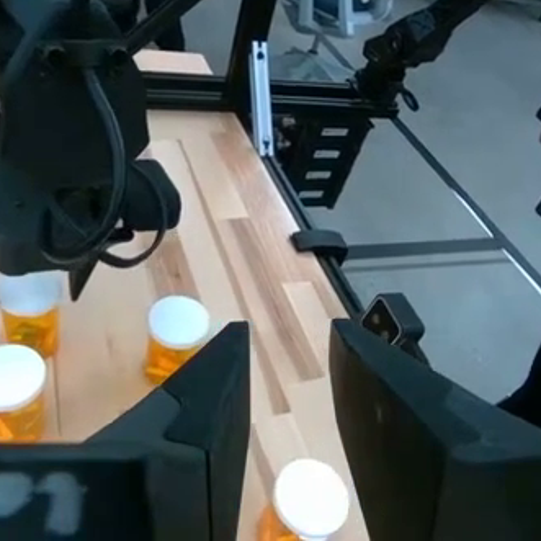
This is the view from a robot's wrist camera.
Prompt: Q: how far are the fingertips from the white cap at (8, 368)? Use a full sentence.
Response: Measured from the fingertips, the white cap at (8, 368) is 27.9 centimeters away.

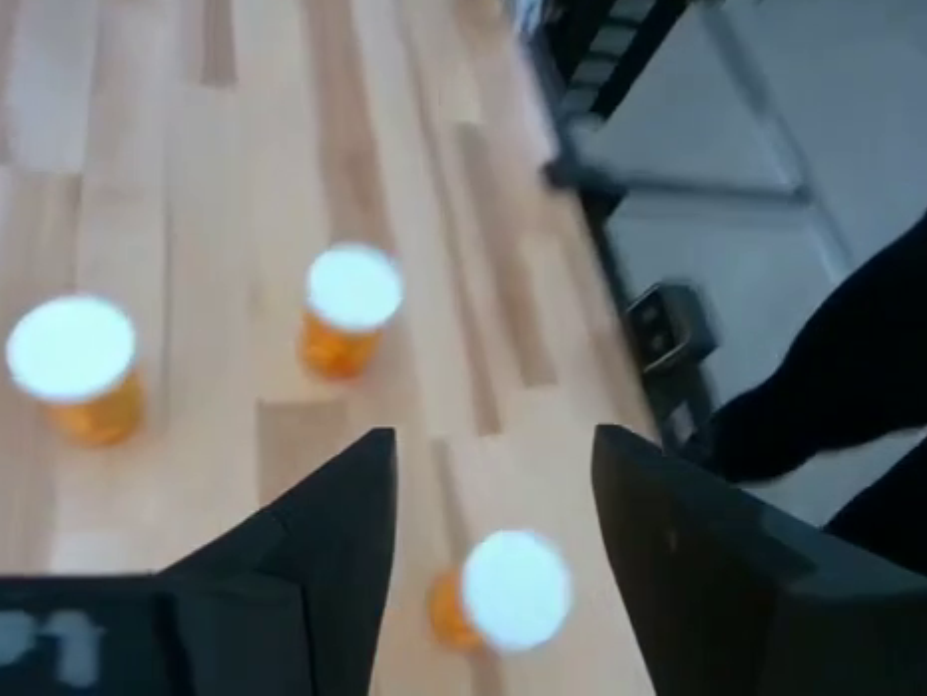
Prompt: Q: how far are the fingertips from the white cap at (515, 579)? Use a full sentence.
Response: Measured from the fingertips, the white cap at (515, 579) is 17.1 centimeters away.

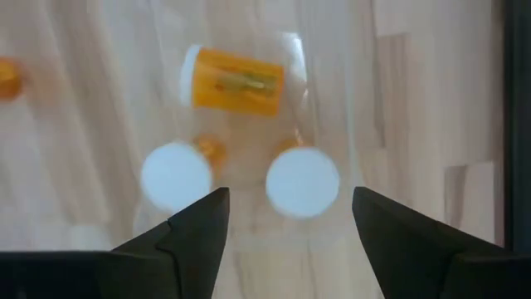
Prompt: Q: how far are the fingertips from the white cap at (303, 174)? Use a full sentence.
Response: Measured from the fingertips, the white cap at (303, 174) is 5.8 centimeters away.

